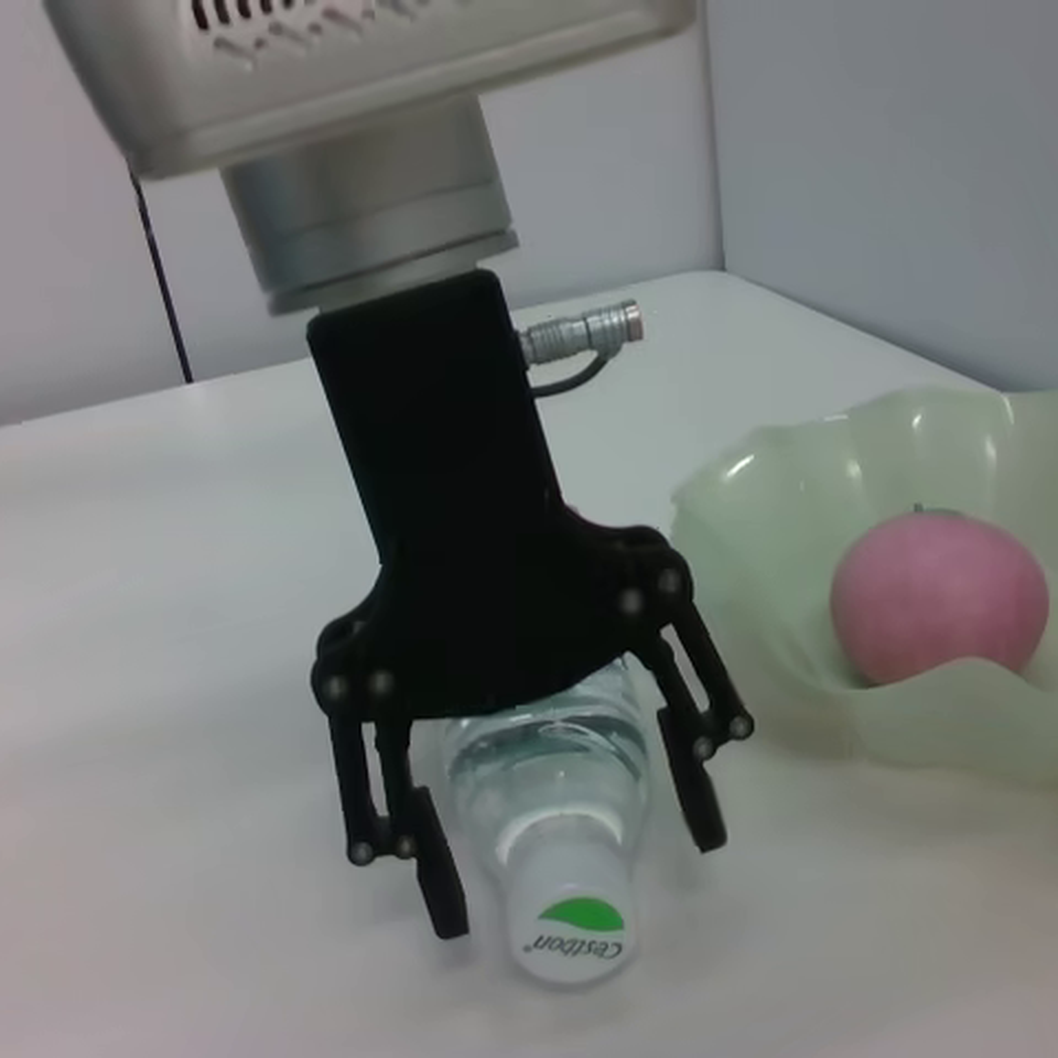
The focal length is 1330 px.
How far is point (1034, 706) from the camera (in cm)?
34.7
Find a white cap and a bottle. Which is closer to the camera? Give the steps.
White cap: at (569, 887), depth ≈ 31.4 cm
Bottle: at (549, 776), depth ≈ 34.6 cm
Comparison: 31.4 < 34.6
Closer: white cap
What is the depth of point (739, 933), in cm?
35.6
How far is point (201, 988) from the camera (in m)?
0.36
